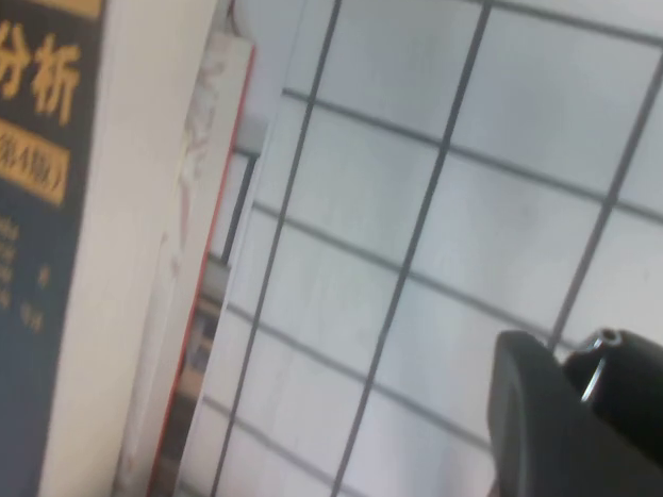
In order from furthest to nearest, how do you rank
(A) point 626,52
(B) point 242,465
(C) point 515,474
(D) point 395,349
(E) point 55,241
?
(B) point 242,465, (D) point 395,349, (E) point 55,241, (A) point 626,52, (C) point 515,474

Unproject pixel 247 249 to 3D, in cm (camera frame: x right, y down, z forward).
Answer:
(-3.2, 0.0, 24.3)

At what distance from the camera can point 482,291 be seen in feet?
0.663

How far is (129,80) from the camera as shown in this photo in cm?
18.3

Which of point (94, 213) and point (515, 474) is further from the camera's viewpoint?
point (94, 213)

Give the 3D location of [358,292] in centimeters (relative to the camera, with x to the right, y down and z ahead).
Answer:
(0.9, 1.5, 22.4)

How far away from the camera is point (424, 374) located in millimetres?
215

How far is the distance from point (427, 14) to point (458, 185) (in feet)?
0.176

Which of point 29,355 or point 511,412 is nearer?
point 511,412

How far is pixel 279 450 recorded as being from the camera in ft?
0.815

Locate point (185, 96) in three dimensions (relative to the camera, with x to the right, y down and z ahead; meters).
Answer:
(-0.046, -0.048, 0.203)

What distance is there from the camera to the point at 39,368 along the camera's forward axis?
209mm

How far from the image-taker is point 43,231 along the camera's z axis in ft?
0.658

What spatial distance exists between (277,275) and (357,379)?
0.048 meters

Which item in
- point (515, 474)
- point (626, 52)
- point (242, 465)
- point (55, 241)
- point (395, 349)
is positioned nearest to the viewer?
point (515, 474)

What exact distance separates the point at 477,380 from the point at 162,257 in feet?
0.372

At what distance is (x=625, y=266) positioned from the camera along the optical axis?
18.2cm

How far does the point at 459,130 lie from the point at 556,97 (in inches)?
1.14

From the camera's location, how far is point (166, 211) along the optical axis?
0.214m

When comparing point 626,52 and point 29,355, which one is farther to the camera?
point 29,355

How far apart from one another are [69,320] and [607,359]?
0.154 metres

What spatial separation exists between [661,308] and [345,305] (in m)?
0.098

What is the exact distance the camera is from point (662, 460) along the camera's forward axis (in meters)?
0.097
